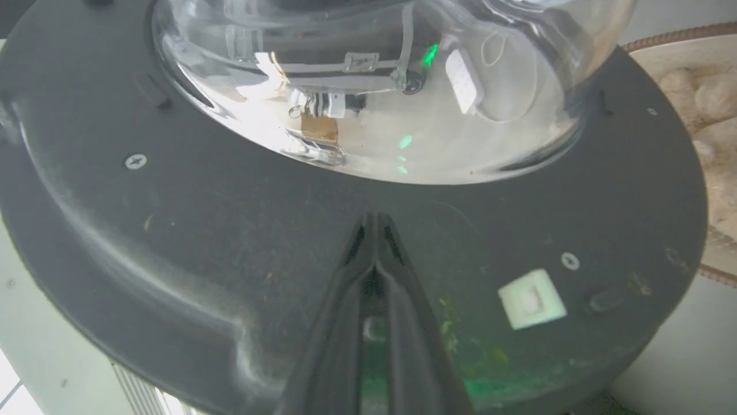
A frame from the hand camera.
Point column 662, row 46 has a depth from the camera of 30.5 centimeters.
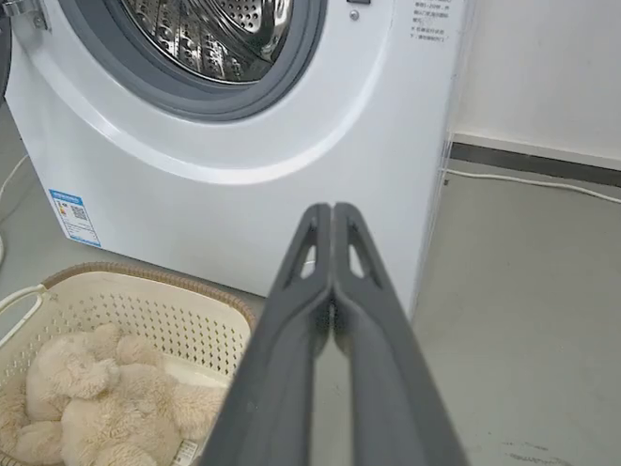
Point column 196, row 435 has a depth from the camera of 53.9 centimeters.
